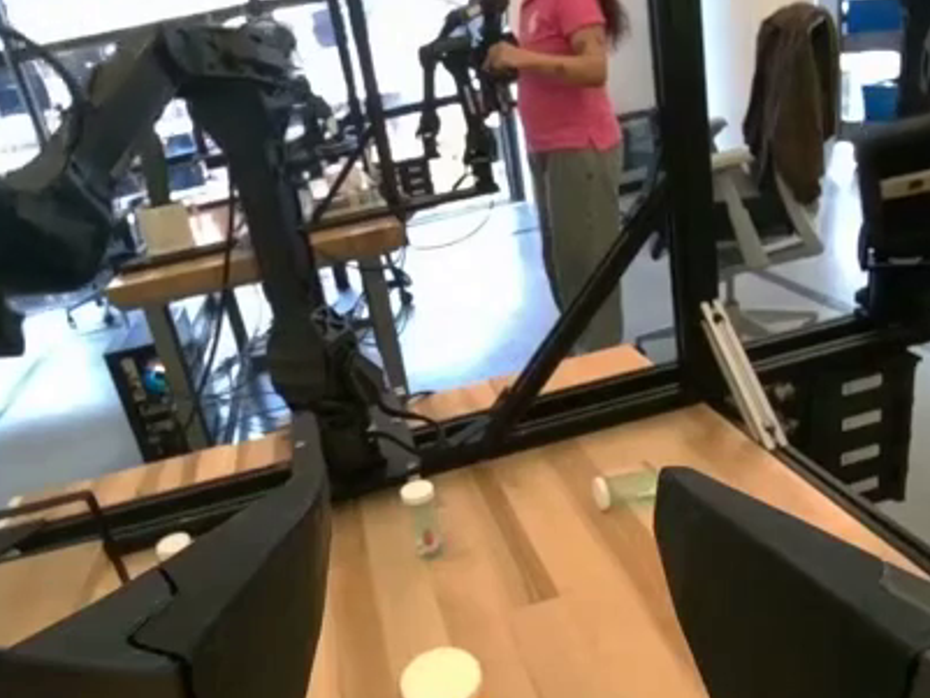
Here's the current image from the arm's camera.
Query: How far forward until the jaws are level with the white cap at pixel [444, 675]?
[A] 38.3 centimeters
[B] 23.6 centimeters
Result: B
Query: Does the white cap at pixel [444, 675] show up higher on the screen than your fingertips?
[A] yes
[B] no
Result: B
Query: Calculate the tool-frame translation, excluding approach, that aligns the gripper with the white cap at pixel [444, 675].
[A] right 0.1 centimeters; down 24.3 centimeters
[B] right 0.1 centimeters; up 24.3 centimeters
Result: A
